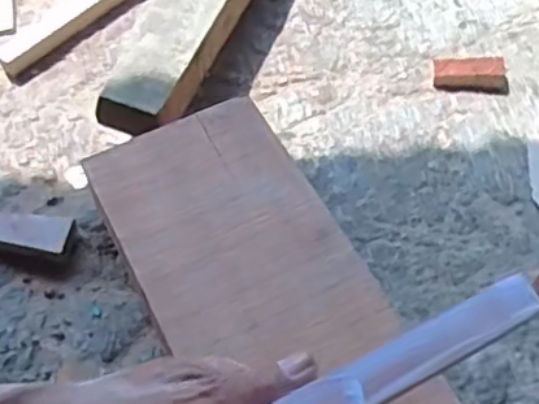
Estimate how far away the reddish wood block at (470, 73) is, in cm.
74.7
